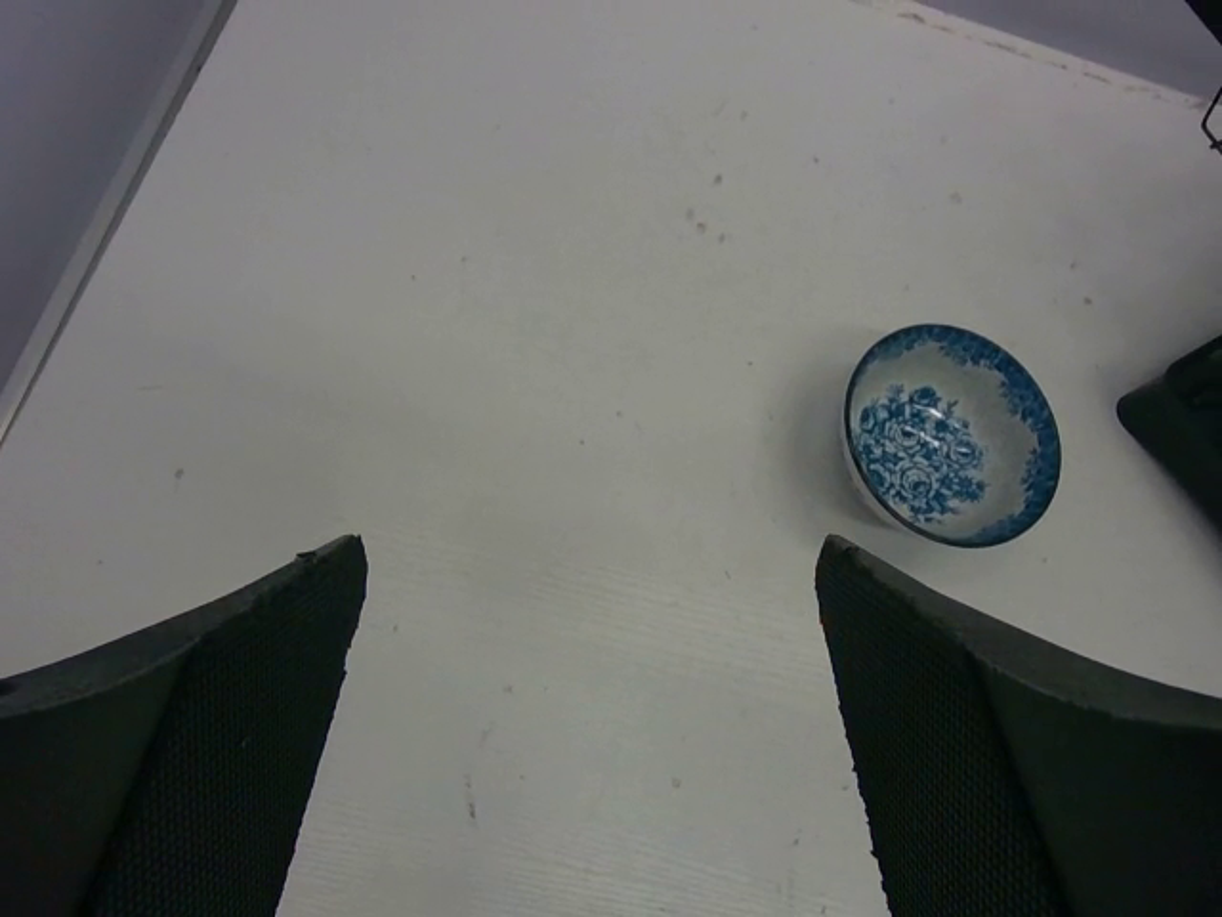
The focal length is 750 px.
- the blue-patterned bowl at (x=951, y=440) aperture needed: 107 millimetres
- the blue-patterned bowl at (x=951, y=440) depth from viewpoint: 415 millimetres
